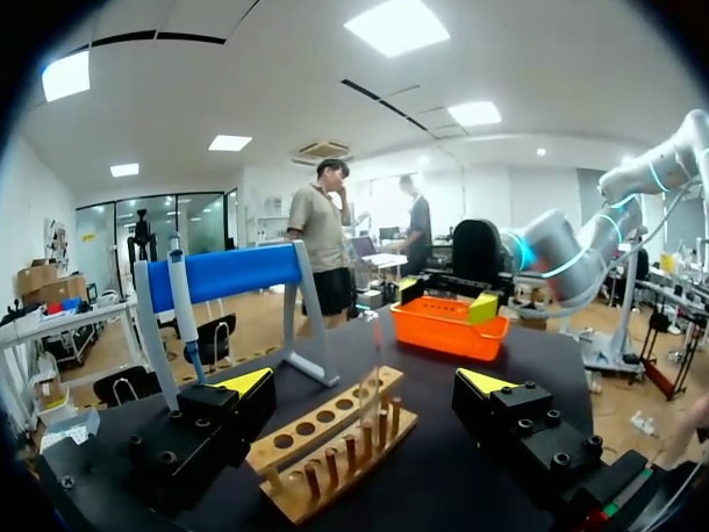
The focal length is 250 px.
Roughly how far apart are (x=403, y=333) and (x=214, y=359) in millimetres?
1123

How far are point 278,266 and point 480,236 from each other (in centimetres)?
31.7

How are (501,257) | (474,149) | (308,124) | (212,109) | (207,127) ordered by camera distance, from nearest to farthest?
(501,257), (212,109), (207,127), (308,124), (474,149)

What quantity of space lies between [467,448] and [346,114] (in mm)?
3409

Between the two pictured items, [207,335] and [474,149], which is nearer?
[207,335]

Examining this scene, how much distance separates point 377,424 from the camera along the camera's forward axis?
284 millimetres

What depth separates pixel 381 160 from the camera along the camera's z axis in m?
4.684

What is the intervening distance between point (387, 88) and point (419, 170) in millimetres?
3291

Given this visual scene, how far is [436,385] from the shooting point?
412 mm

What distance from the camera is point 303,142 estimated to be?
12.032 feet

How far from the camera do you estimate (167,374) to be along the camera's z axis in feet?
0.757

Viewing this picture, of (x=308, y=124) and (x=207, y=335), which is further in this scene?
(x=308, y=124)

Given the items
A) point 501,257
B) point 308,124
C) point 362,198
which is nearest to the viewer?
point 501,257

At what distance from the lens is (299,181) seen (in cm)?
528.3

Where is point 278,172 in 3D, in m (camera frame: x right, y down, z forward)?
(-1.648, -2.041, 4.914)

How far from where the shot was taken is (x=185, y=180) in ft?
14.700

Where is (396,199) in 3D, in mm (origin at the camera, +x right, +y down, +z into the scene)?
(1050, -1684, 5982)

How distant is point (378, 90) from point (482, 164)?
325.4cm

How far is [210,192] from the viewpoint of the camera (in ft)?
16.701

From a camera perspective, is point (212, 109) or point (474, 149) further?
point (474, 149)

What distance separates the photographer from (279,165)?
480.2 centimetres

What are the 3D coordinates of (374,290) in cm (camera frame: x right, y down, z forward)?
(25.0, 30.7, 302.1)

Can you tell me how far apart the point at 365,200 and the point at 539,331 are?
20.548 ft
